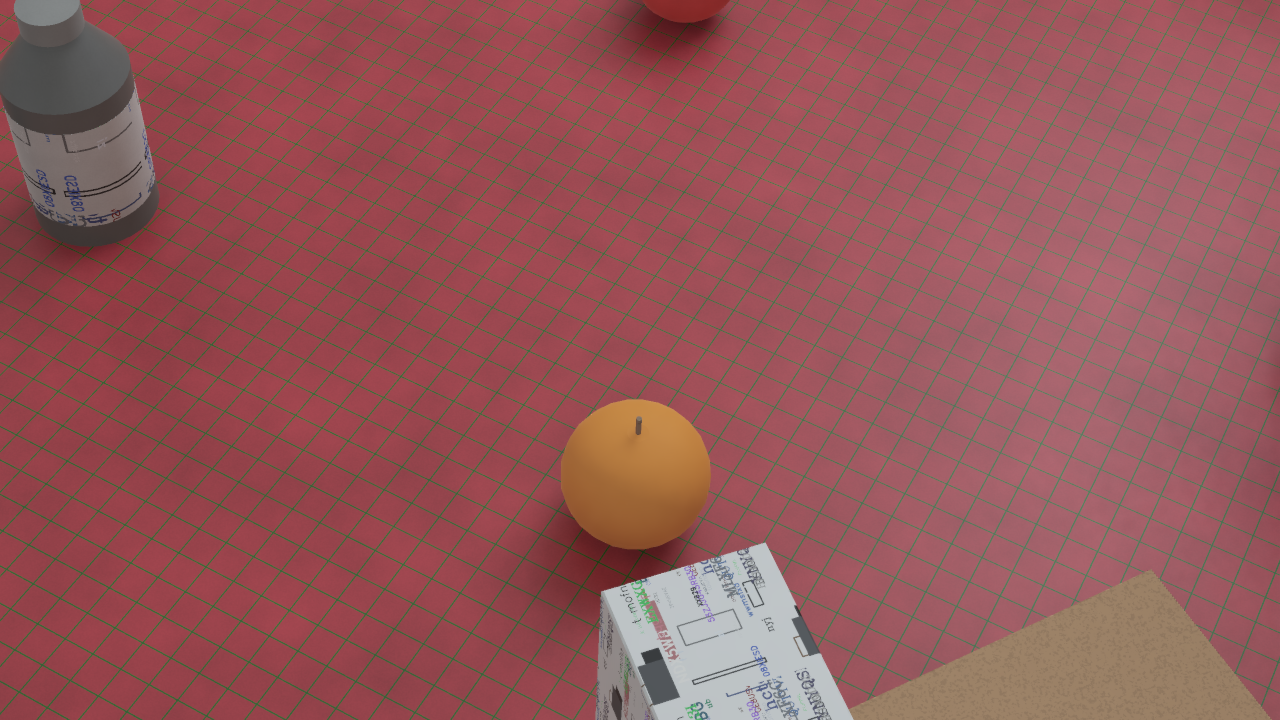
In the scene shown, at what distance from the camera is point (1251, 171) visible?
3.442 ft

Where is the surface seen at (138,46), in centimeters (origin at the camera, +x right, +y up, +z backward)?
(-28.1, 17.5, -107.7)

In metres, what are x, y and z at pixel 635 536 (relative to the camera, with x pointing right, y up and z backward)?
(-0.002, -0.077, -0.845)

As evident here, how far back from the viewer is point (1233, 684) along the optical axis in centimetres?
80.8

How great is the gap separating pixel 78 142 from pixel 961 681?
0.485 metres

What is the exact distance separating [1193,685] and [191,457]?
460 mm

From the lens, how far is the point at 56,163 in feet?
3.068

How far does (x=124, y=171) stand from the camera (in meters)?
0.955

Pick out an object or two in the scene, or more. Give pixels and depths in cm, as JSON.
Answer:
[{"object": "bottle", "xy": [77, 126], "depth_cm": 91.8}]

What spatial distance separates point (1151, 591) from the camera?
0.835 metres

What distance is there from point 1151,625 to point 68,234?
1.835ft

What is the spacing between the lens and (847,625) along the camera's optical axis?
0.857 meters

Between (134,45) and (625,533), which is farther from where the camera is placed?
(134,45)

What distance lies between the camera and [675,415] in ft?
2.813

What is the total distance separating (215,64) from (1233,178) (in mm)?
562

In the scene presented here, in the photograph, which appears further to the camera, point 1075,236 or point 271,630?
point 1075,236

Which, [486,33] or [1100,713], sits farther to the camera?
[486,33]

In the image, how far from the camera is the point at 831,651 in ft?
2.782
